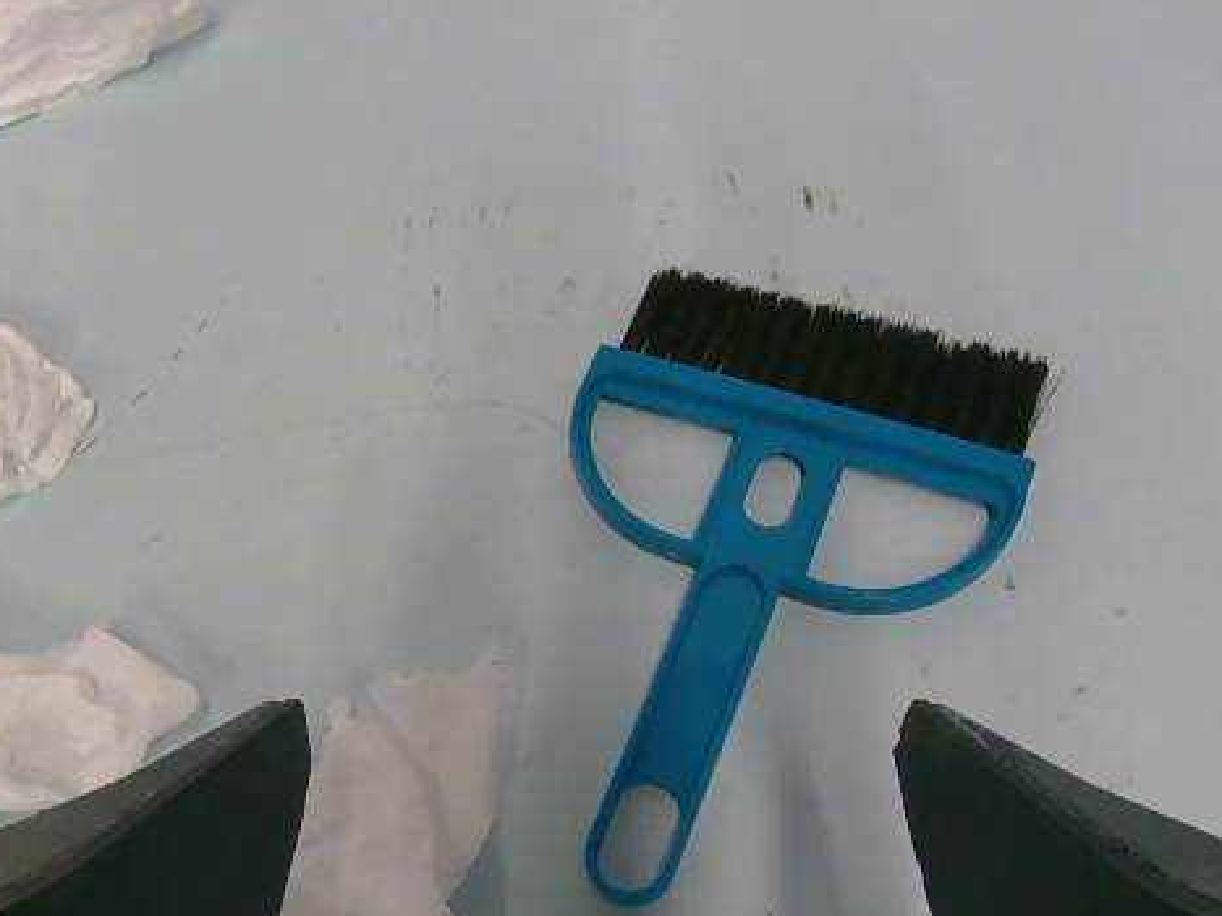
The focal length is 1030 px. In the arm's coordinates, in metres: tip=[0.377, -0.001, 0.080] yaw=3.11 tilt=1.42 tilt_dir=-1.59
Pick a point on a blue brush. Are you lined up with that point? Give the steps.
Blue brush: pixel (820, 388)
Spot straight below the gripper: (631, 854)
Gap right in the image ≈ 0.047 m
Gap up in the image ≈ 0.112 m
Image right, in the arm's axes = (cos(yaw), sin(yaw)) = (cos(3.11), sin(3.11)) = (-1.000, 0.032)
Image up, in the arm's axes = (-sin(yaw), cos(yaw)) = (-0.032, -1.000)
Move = gap right × image right + gap up × image up = 0.047 × (-1.000, 0.032) + 0.112 × (-0.032, -1.000) = (-0.051, -0.110) m
New position = tip + move = (0.377, -0.001) + (-0.051, -0.110) = (0.326, -0.111) m
Length of the move = √((-0.051)² + (-0.110)²) = 0.121 m
Lined up (within 0.02 m)? 0.121 ≥ 0.02, so no
